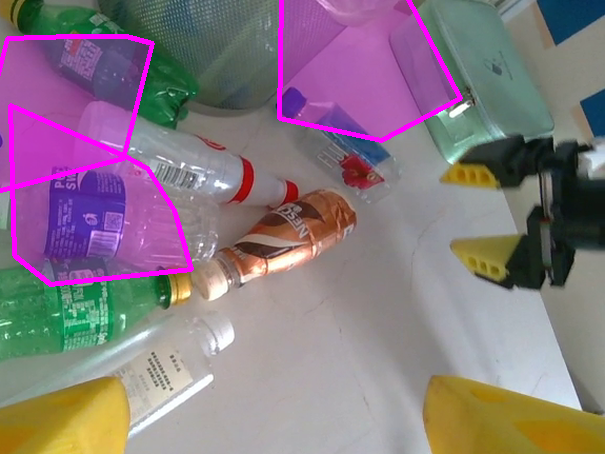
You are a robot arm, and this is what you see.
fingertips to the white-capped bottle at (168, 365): 7 inches
